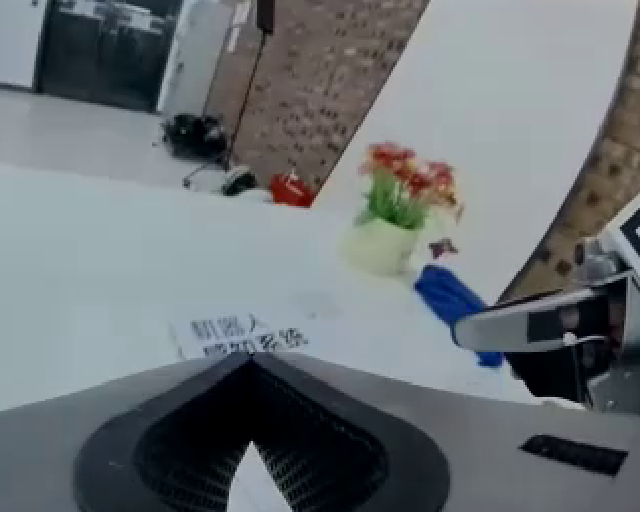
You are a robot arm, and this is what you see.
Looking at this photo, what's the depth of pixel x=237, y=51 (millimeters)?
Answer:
Approximately 2919 mm.
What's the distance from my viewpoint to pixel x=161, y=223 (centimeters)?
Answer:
Approximately 33.8 cm.
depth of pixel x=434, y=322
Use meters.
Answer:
The camera is 0.421 m from pixel x=434, y=322.
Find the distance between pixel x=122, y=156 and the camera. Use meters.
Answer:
2.279 m, roughly.
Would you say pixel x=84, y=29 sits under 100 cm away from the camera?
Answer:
no
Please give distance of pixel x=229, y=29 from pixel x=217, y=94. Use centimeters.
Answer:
I'd say 91.1 cm.
